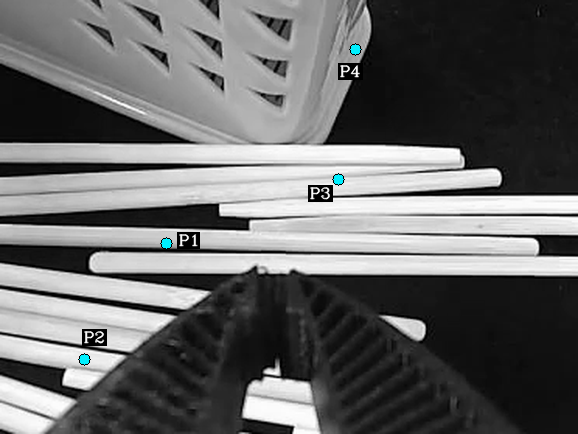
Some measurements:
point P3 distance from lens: 7.9 inches
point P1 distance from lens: 7.7 inches
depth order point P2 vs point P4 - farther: point P4
